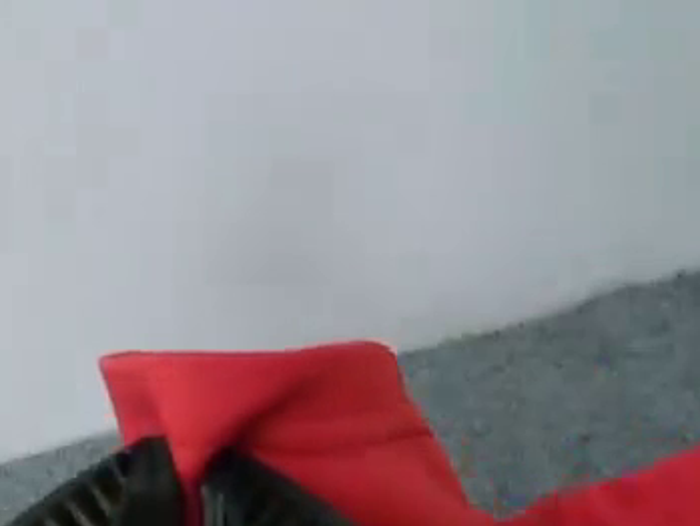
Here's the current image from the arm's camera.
From where the picture was taken, pixel (161, 167) is about 47.1 cm away.
The distance of pixel (133, 83) from pixel (343, 310) is about 19.7 cm.
Of pixel (343, 310) and pixel (25, 19), the more remote from the camera is pixel (343, 310).
Of the two, pixel (506, 173) and pixel (223, 1), the farther is pixel (506, 173).
In this image, the depth of pixel (153, 83) is roughly 44.3 cm.
Straight-line distance, pixel (223, 1) to pixel (161, 167): 9.1 cm.
The distance from the camera to pixel (133, 83) comes out to 44.0 cm.
